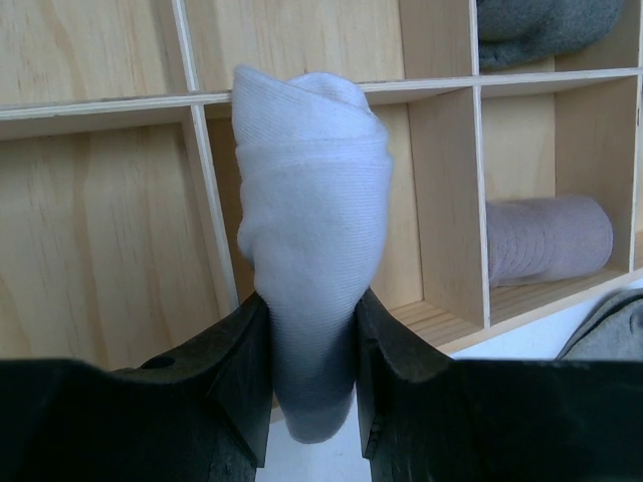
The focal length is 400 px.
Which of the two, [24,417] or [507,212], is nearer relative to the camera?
[24,417]

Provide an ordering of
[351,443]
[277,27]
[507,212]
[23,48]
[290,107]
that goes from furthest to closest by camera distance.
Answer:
[507,212] → [277,27] → [23,48] → [290,107] → [351,443]

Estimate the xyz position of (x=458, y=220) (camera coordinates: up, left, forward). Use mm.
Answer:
(8, -59, 181)

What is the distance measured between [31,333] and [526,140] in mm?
265

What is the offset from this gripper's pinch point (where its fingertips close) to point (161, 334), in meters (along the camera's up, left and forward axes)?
(-0.022, 0.066, 0.017)

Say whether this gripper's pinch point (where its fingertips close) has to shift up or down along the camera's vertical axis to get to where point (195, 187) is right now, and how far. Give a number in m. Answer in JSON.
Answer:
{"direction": "up", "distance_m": 0.039}

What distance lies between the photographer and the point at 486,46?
0.20 meters

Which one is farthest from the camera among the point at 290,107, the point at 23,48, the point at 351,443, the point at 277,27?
the point at 277,27

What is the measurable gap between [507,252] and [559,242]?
0.105 ft

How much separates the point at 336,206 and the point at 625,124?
19.4 cm

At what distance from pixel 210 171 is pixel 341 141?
0.04m

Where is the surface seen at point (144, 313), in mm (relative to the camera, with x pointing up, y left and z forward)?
(-31, 77, 162)

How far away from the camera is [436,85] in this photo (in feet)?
0.49

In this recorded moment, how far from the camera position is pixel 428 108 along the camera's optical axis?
0.18m

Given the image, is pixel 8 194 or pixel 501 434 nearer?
pixel 501 434

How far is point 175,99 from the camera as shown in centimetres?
11.5

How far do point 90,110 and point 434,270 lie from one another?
16.2 cm

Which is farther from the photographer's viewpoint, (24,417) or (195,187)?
(195,187)

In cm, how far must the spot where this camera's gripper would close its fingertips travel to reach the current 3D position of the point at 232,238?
4.7

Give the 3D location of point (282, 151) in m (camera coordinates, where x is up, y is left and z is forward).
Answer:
(0.023, 0.012, 0.104)

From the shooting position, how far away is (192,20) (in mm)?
154

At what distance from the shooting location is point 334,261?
10.9 cm

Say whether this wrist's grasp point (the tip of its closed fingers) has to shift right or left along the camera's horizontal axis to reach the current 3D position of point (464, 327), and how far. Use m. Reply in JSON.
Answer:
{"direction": "right", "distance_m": 0.068}

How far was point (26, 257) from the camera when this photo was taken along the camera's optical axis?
14.3 cm

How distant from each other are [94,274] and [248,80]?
0.334 ft

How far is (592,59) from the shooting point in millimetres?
214

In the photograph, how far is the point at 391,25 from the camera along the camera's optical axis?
0.19 m
